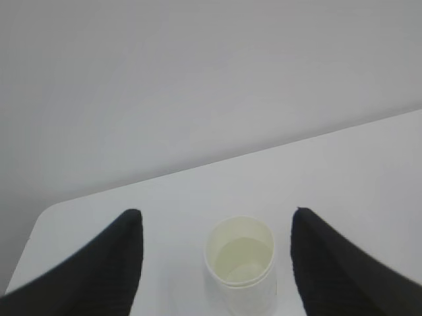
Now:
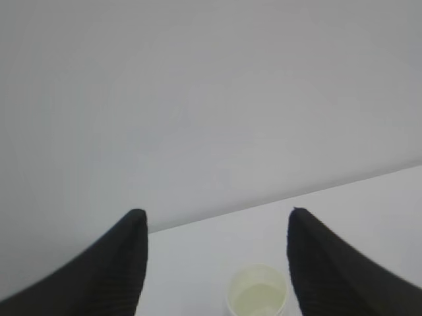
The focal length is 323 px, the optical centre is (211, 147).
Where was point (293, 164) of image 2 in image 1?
[282, 107]
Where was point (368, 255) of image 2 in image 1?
[364, 205]
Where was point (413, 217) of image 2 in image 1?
[414, 163]
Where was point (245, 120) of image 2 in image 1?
[229, 53]
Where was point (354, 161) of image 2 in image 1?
[350, 104]
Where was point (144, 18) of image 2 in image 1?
out of view
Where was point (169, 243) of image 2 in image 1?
[144, 196]
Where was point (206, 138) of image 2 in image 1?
[184, 76]
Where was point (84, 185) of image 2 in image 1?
[42, 132]
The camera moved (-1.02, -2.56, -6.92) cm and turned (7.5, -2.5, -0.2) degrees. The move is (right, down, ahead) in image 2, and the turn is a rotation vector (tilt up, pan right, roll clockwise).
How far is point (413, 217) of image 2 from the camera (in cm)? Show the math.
Match in image 1: (414, 163)
Lens distortion: small
Without the rotation = (414, 163) rotated by (-7.5, 2.5, 0.2) degrees = (438, 208)
Parallax in x = 438 - 413 = 25 px
Pixels from centre = 438 - 211 = 227 px
Depth = (focal length × move right - pixels from centre × move ahead) / parallax = (323 × (-1.02) - 227 × (-6.92)) / 25 = (-329.46 - (-1570.84)) / 25 = 1241.38 / 25 = 49.7 cm
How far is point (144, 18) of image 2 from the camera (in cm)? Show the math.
Match in image 1: out of view, so can't triangulate
Depth ≈ 44.4 cm
